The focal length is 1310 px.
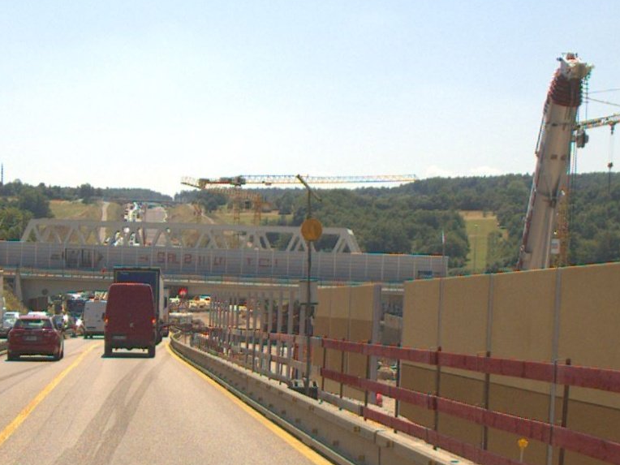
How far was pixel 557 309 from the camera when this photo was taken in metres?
27.5

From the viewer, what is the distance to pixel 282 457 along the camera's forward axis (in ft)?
46.8

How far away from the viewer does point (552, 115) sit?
45805 millimetres

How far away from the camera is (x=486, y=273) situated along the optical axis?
108ft

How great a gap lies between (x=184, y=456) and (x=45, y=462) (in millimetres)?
1637

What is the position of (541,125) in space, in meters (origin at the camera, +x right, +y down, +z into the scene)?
(7.93, -3.51, 46.93)

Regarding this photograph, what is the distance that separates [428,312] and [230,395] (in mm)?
14398

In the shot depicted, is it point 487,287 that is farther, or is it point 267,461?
point 487,287

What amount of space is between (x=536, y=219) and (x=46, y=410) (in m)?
29.4

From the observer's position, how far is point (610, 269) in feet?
80.9

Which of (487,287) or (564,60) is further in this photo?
(564,60)

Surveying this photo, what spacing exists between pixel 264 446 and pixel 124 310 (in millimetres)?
33403

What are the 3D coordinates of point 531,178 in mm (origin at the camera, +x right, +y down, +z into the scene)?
(7654, -1736, 46988)

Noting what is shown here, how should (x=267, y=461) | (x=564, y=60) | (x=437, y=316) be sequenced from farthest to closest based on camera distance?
(x=564, y=60)
(x=437, y=316)
(x=267, y=461)

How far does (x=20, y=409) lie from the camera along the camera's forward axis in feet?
66.4

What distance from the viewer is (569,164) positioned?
46.6 meters

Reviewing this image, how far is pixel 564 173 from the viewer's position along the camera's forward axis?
46436 millimetres

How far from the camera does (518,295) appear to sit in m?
30.3

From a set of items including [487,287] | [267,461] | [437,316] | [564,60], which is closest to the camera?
[267,461]

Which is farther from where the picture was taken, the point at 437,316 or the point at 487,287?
the point at 437,316

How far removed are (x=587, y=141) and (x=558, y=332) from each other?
65.4 feet

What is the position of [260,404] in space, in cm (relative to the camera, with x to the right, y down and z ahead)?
(-80, 267, 2138)

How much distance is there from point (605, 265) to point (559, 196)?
73.1 feet
